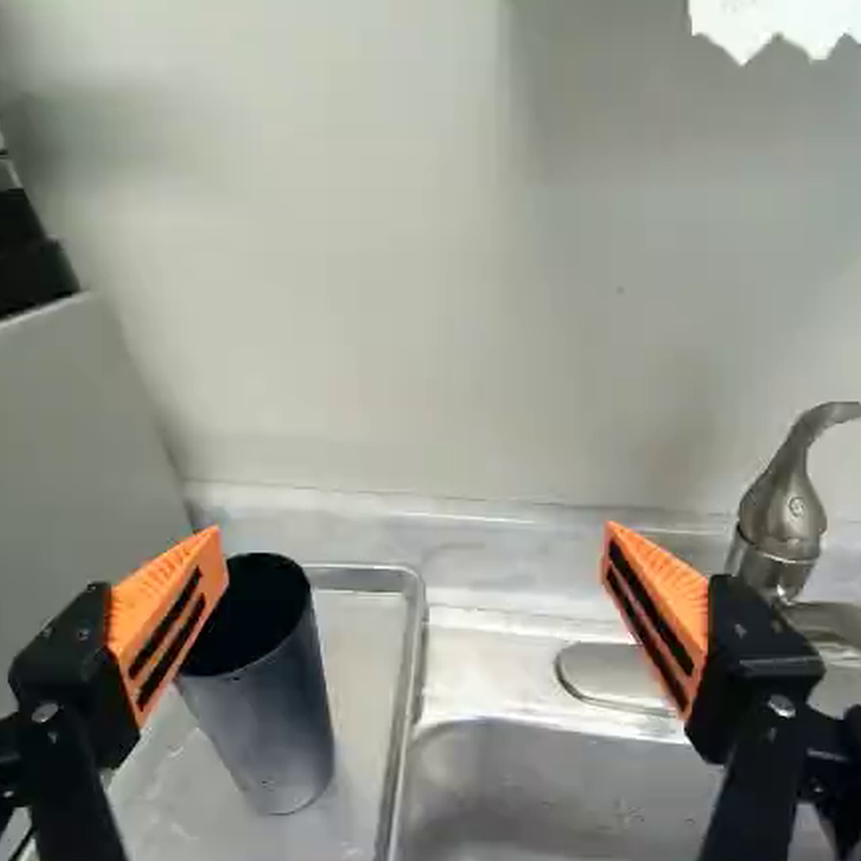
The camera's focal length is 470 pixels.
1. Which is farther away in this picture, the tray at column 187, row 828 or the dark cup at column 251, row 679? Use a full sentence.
When the tray at column 187, row 828 and the dark cup at column 251, row 679 are compared by camera distance, the farther is the tray.
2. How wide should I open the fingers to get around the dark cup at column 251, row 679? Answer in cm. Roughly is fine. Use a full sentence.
The dark cup at column 251, row 679 is roughly 8 cm across.
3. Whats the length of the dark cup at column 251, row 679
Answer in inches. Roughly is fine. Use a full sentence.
The physical length of the dark cup at column 251, row 679 comes to roughly 7 in.
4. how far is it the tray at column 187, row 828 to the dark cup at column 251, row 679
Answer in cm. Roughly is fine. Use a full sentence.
The Euclidean distance from the tray at column 187, row 828 to the dark cup at column 251, row 679 measures 17 cm.
